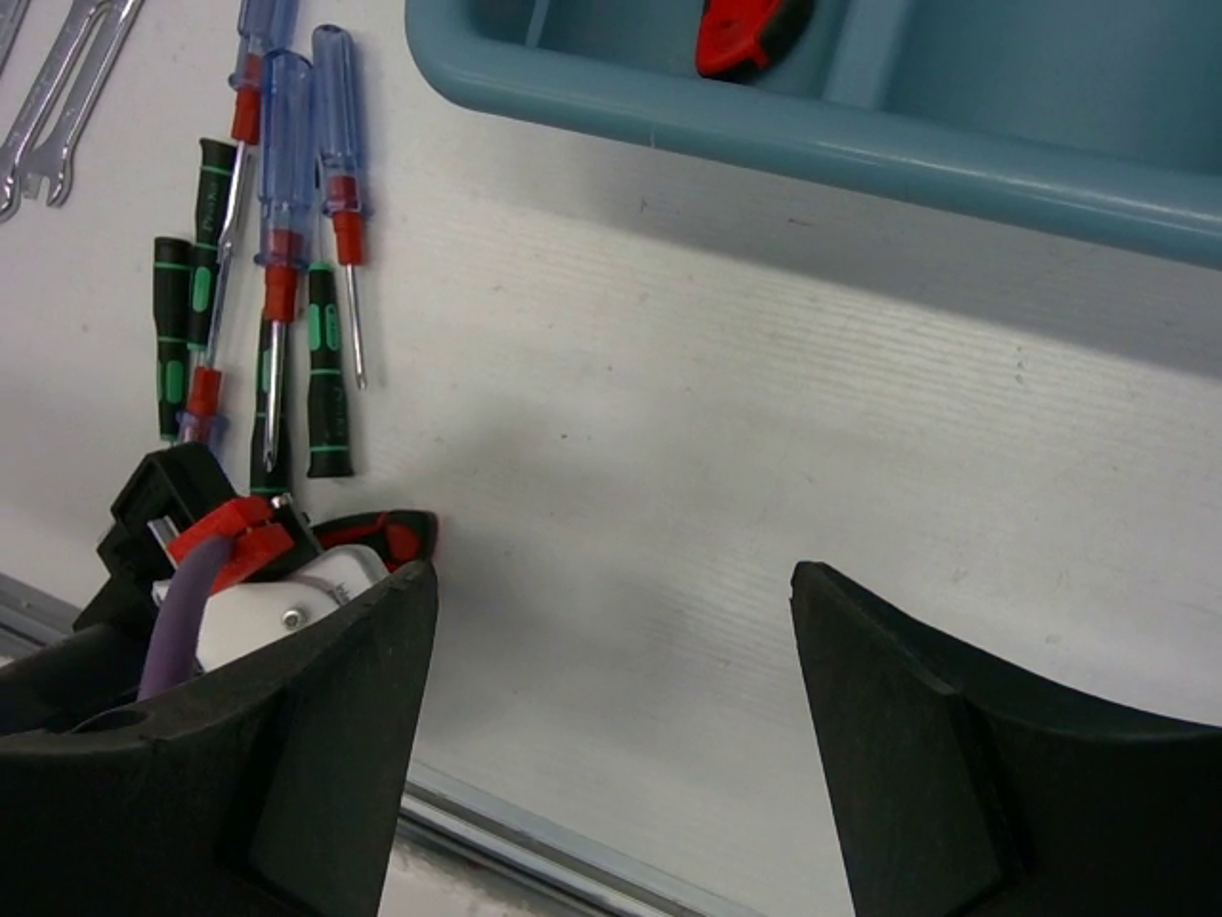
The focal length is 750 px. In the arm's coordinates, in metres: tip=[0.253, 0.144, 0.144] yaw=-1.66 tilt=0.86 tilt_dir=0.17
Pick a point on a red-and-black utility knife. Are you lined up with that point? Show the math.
Red-and-black utility knife: pixel (749, 37)
Where the gripper would land if lowered vertically: (727, 516)
Error right in the image ≈ 0.014 m
Error up in the image ≈ 0.171 m
Image right, in the arm's axes = (cos(yaw), sin(yaw)) = (cos(-1.66), sin(-1.66)) = (-0.089, -0.996)
Image up, in the arm's axes = (-sin(yaw), cos(yaw)) = (0.996, -0.089)
Move = error right × image right + error up × image up = 0.014 × (-0.089, -0.996) + 0.171 × (0.996, -0.089) = (0.169, -0.029) m
New position = tip + move = (0.253, 0.144) + (0.169, -0.029) = (0.422, 0.115) m
Length of the move = √(0.169² + (-0.029)²) = 0.171 m
Lined up (within 0.02 m)? 0.171 ≥ 0.02, so no
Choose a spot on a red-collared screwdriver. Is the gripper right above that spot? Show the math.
Red-collared screwdriver: pixel (287, 190)
Where the gripper would land if lowered vertically: (727, 516)
Error right in the image ≈ -0.193 m
Error up in the image ≈ 0.143 m
Image right, in the arm's axes = (cos(yaw), sin(yaw)) = (cos(-1.66), sin(-1.66)) = (-0.089, -0.996)
Image up, in the arm's axes = (-sin(yaw), cos(yaw)) = (0.996, -0.089)
Move = error right × image right + error up × image up = -0.193 × (-0.089, -0.996) + 0.143 × (0.996, -0.089) = (0.160, 0.180) m
New position = tip + move = (0.253, 0.144) + (0.160, 0.180) = (0.413, 0.324) m
Length of the move = √(0.160² + 0.180²) = 0.241 m
Lined up (within 0.02 m)? 0.241 ≥ 0.02, so no
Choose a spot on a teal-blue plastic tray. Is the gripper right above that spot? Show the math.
Teal-blue plastic tray: pixel (1054, 115)
Where the gripper would land if lowered vertically: (727, 516)
Error right in the image ≈ 0.114 m
Error up in the image ≈ 0.139 m
Image right, in the arm's axes = (cos(yaw), sin(yaw)) = (cos(-1.66), sin(-1.66)) = (-0.089, -0.996)
Image up, in the arm's axes = (-sin(yaw), cos(yaw)) = (0.996, -0.089)
Move = error right × image right + error up × image up = 0.114 × (-0.089, -0.996) + 0.139 × (0.996, -0.089) = (0.128, -0.126) m
New position = tip + move = (0.253, 0.144) + (0.128, -0.126) = (0.381, 0.018) m
Length of the move = √(0.128² + (-0.126)²) = 0.180 m
Lined up (within 0.02 m)? 0.180 ≥ 0.02, so no
